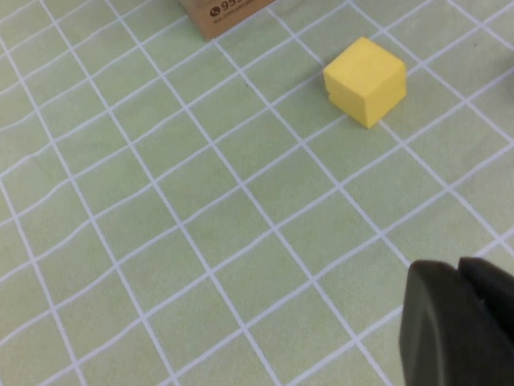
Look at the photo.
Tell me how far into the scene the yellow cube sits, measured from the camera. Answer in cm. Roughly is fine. 38 centimeters
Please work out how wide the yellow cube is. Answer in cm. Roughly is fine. 5 centimeters
